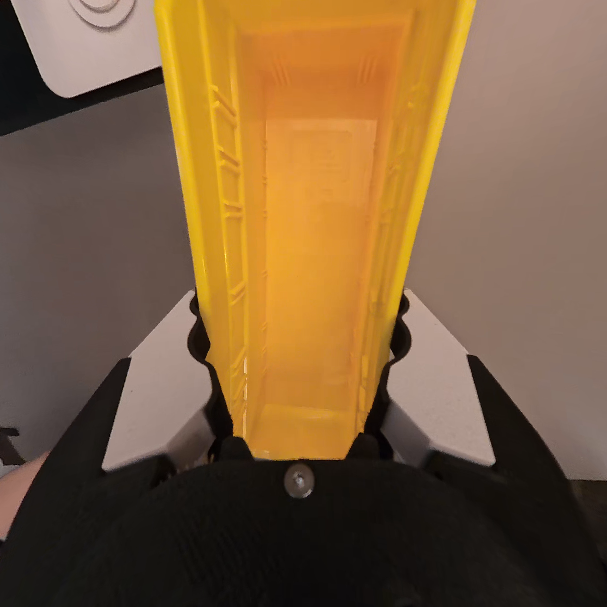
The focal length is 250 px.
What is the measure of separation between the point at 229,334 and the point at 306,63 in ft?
0.548

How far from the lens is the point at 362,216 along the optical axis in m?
0.188

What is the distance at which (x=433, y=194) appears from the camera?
0.276m

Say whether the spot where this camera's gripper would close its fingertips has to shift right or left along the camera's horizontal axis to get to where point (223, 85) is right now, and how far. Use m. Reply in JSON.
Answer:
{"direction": "left", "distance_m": 0.038}

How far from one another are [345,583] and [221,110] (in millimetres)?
167

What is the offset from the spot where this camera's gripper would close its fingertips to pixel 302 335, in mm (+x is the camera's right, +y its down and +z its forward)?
(1, 42, 77)

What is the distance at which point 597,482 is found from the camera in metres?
1.184

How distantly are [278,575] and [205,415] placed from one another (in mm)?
38

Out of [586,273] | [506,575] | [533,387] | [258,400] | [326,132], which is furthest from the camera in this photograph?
[533,387]

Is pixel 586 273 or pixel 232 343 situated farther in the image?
pixel 586 273

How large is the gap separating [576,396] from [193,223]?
471 millimetres

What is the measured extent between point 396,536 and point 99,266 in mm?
464

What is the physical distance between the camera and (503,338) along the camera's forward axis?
314 millimetres

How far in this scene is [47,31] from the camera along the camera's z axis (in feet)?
0.919

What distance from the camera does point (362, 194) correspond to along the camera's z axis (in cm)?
18.2

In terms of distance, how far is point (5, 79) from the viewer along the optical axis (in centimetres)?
30.7

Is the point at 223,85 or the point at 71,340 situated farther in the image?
the point at 71,340

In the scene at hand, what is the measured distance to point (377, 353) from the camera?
0.128 meters

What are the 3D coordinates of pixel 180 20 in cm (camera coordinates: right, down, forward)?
(-4.5, -10.5, 9.4)

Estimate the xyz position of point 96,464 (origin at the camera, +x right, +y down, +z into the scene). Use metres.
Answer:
(-0.046, 0.036, 0.057)

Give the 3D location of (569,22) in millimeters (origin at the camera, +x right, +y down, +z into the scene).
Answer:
(228, -241, 218)

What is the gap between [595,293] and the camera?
281 millimetres

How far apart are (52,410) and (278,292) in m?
0.584

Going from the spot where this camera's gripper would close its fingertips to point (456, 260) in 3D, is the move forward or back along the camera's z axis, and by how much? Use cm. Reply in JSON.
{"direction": "forward", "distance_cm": 14.0}

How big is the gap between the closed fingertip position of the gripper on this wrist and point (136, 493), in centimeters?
11.8

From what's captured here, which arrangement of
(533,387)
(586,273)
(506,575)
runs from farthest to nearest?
1. (533,387)
2. (586,273)
3. (506,575)

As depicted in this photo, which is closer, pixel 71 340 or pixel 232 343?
pixel 232 343
